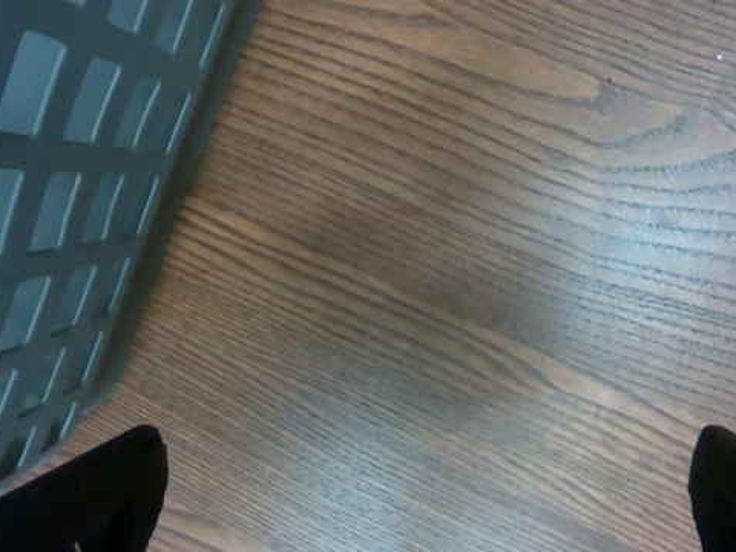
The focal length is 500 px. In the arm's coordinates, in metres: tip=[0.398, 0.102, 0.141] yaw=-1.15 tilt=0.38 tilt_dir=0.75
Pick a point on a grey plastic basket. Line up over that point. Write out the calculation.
Grey plastic basket: pixel (78, 83)
Where the gripper would land: (459, 317)
Gap right in the picture ~ -0.106 m
Gap up in the picture ~ 0.084 m
Picture right, in the arm's axes = (cos(yaw), sin(yaw)) = (cos(-1.15), sin(-1.15)) = (0.408, -0.913)
Picture up, in the arm's axes = (-sin(yaw), cos(yaw)) = (0.913, 0.408)
Move = gap right * picture right + gap up * picture up = -0.106 * (0.408, -0.913) + 0.084 * (0.913, 0.408) = (0.033, 0.131) m
New position = tip + move = (0.398, 0.102) + (0.033, 0.131) = (0.431, 0.233) m
Length of the move = sqrt(0.033**2 + 0.131**2) = 0.135 m
Lined up to begin with (within 0.02 m)? 0.135 >= 0.02, so no
